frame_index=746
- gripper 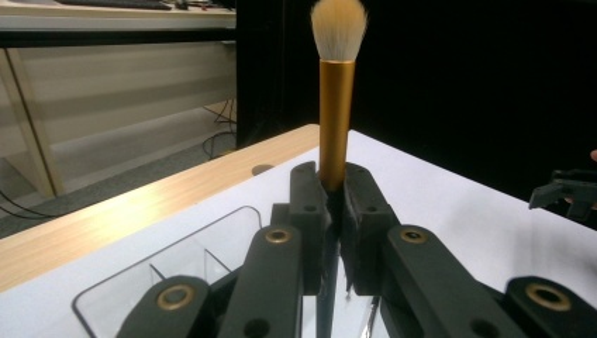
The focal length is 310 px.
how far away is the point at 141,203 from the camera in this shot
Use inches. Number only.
16.1
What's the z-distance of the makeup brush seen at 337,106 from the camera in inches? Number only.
3.3
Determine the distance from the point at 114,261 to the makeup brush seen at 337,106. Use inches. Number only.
12.2
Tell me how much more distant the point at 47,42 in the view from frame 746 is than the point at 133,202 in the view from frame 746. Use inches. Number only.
13.8
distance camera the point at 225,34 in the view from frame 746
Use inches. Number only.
47.0
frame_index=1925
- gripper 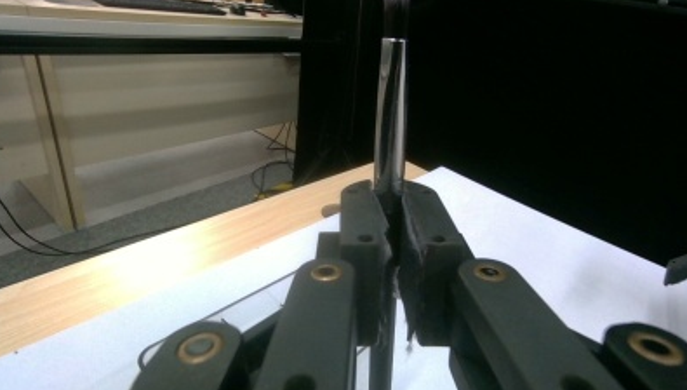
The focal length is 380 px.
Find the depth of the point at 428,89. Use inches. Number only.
53.2
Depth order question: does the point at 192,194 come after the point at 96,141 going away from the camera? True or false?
true
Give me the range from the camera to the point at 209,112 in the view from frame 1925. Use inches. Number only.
62.2
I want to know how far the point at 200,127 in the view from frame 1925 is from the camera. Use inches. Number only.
62.5
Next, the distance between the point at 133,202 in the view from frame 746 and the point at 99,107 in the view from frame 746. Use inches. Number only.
44.9
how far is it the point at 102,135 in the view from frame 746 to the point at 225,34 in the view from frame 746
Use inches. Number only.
34.0
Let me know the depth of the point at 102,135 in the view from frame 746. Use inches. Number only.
60.2
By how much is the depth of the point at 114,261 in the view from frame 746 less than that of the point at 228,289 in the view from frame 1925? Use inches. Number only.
1.8
